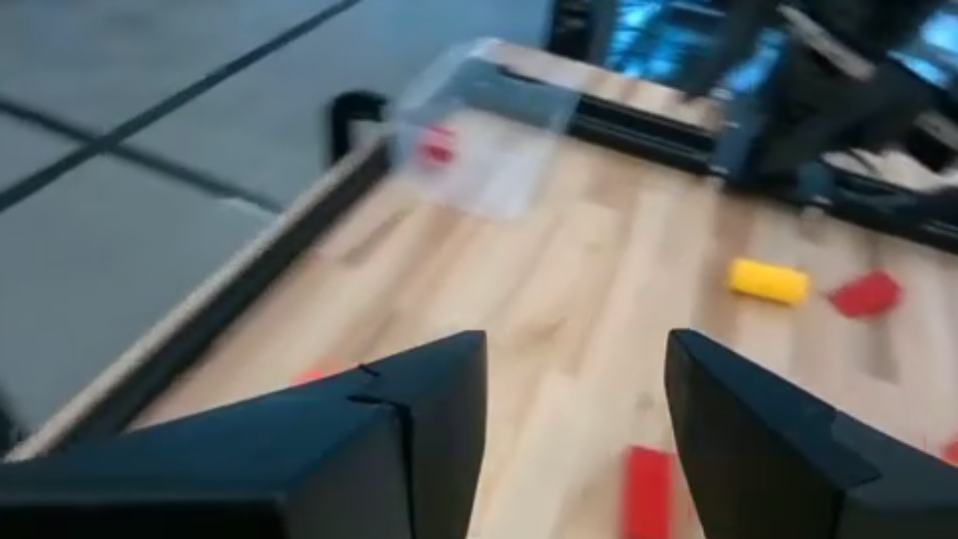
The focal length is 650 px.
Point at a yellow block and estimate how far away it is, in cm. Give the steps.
Pixel: (776, 283)
Endpoints: (731, 273), (808, 291)
Span in pixels = sqrt((808 - 731)^2 + (291 - 273)^2) = 79 px
Real span ≈ 6.7 cm
Depth = focal length * real span / span in pixels = 650 * 6.7 / 79 = 55.1 cm
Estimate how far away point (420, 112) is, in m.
0.61
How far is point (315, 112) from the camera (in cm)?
219.6
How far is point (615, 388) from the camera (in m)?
0.48
